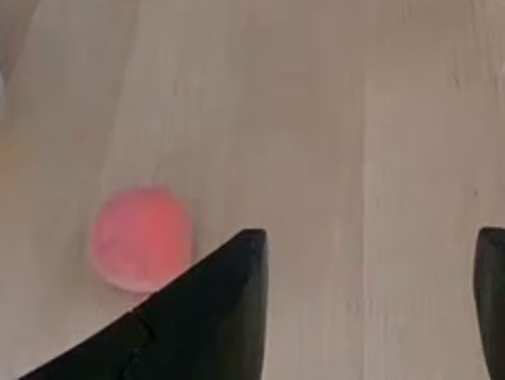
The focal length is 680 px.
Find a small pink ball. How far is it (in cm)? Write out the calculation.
Location: (143, 223)
Edges: (91, 240), (191, 240)
Size in the image = 191 - 91 = 100 px
Real size ~ 3.0 cm
Distance from the camera = focal length * real size / size in the image = 680 * 3.0 / 100 = 20.4 cm
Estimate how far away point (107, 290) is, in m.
0.217
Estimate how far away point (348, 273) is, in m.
0.214
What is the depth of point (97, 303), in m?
0.215
